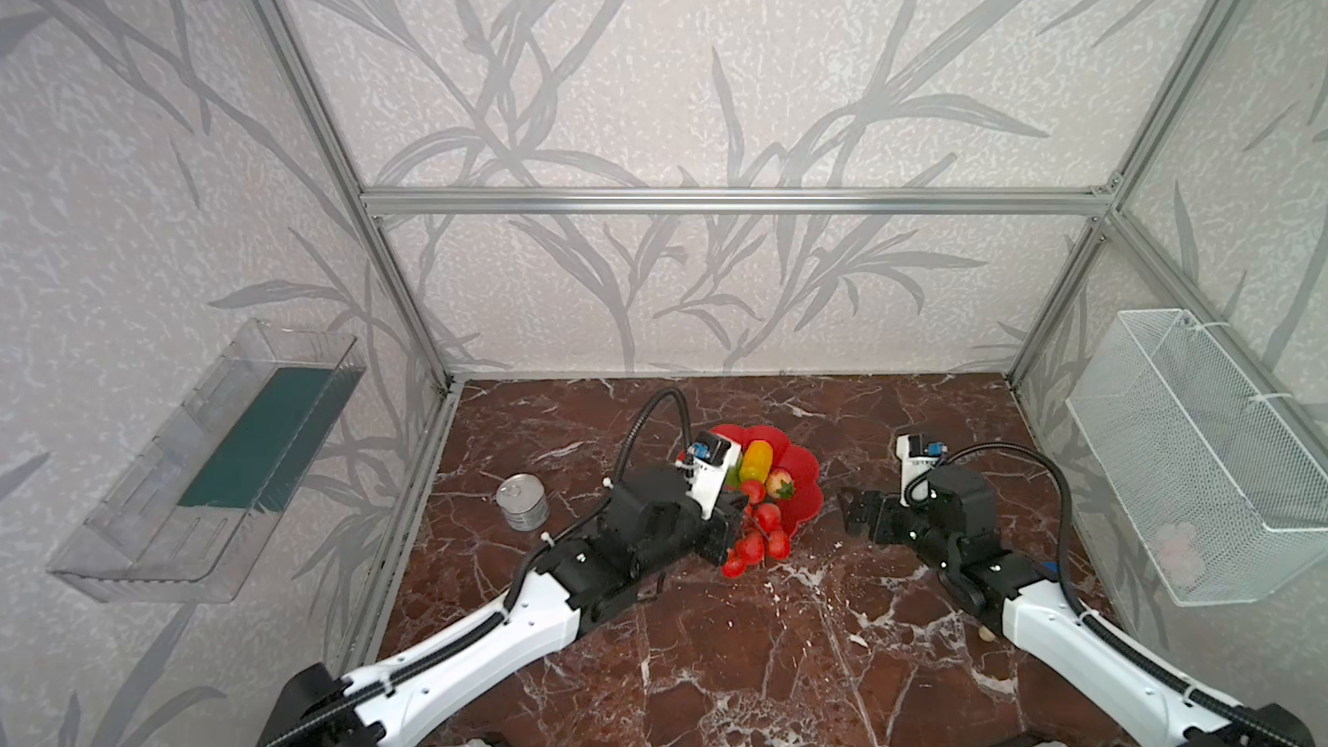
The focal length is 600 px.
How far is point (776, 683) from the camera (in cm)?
85.6
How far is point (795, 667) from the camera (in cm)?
87.3
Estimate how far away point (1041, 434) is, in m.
1.210
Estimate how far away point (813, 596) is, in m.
0.942
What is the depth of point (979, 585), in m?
0.615
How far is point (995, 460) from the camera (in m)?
1.116
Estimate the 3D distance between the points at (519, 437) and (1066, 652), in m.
0.922
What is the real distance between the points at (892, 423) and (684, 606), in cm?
54.2
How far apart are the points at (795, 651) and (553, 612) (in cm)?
48.1
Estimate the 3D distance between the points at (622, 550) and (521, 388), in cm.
73.5
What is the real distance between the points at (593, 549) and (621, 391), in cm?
64.8
